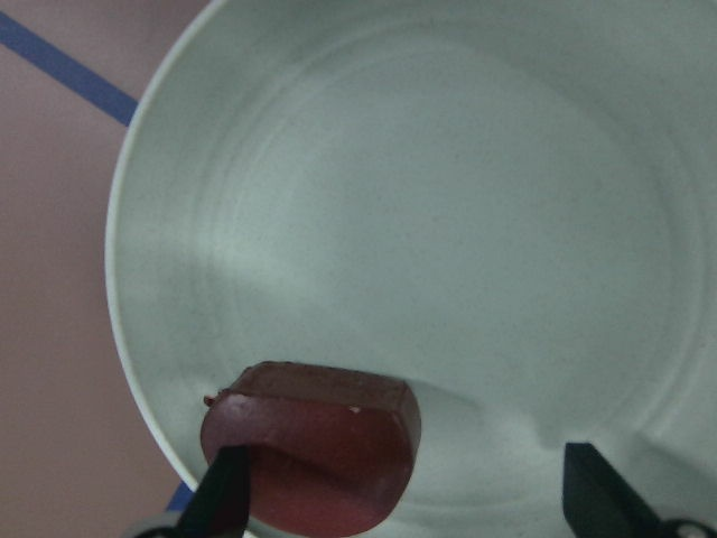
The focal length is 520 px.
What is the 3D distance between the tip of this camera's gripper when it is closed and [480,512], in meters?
0.032

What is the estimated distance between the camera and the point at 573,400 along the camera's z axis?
158 millimetres

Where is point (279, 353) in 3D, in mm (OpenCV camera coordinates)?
(-28, 29, 174)

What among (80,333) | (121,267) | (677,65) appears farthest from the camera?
(80,333)

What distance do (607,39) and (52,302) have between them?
0.205 m

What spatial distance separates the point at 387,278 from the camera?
0.545 ft

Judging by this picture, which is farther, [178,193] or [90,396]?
[90,396]

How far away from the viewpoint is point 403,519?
16.8cm

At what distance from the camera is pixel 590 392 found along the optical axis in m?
0.157

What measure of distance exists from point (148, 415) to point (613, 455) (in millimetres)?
142

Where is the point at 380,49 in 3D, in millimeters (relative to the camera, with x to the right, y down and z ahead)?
(5, -66, 156)

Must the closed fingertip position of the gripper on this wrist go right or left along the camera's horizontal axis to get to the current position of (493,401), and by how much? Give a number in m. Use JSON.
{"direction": "right", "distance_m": 0.029}

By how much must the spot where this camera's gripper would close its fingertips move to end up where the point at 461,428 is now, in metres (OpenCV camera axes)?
(0.019, -0.007, 0.006)

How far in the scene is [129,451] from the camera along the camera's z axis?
0.642 ft

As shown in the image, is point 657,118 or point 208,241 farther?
point 208,241

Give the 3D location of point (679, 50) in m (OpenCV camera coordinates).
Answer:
(0.081, -0.056, 0.133)

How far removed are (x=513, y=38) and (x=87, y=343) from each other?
0.179 meters

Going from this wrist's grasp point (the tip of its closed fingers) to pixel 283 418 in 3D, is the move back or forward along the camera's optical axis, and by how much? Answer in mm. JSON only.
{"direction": "back", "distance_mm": 18}

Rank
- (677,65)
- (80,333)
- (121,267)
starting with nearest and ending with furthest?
(677,65) → (121,267) → (80,333)

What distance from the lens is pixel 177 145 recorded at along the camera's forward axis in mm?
159

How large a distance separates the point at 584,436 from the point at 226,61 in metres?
0.156

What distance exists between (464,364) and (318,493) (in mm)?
59

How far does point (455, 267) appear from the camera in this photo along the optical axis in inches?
6.36

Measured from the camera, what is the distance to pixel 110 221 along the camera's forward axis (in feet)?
0.505

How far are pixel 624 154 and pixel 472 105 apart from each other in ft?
0.149

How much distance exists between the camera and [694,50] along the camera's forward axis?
0.131 m
